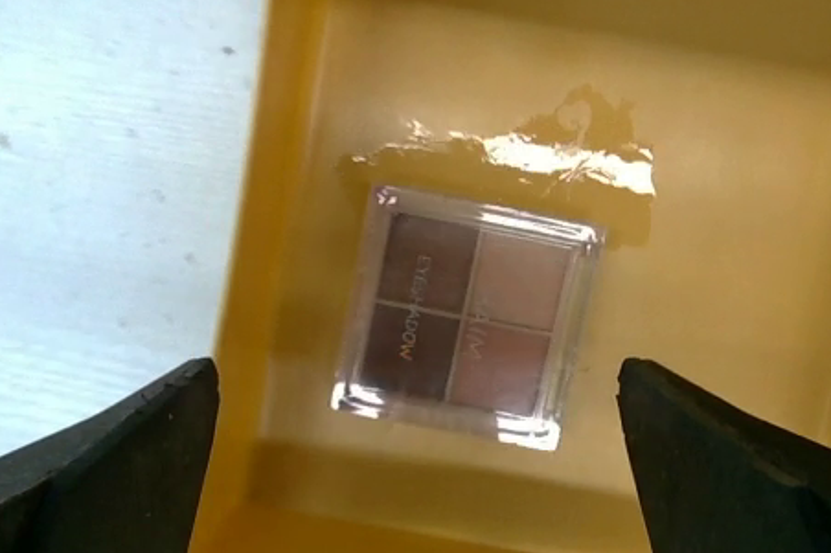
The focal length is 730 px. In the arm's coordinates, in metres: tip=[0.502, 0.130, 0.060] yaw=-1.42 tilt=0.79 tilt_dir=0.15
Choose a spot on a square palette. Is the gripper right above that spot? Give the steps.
Square palette: pixel (466, 315)
Spot straight below the gripper: (417, 331)
Offset right in the image ≈ 0.014 m
Offset up in the image ≈ 0.005 m
Image right, in the arm's axes = (cos(yaw), sin(yaw)) = (cos(-1.42), sin(-1.42)) = (0.150, -0.989)
Image up, in the arm's axes = (-sin(yaw), cos(yaw)) = (0.989, 0.150)
Move = offset right * image right + offset up * image up = 0.014 * (0.150, -0.989) + 0.005 * (0.989, 0.150) = (0.007, -0.013) m
Target = tip + move = (0.502, 0.130) + (0.007, -0.013) = (0.509, 0.117) m
Distance to move = sqrt(0.007^2 + (-0.013)^2) = 0.015 m
Lined up (within 0.02 m)? 0.015 < 0.02, so yes
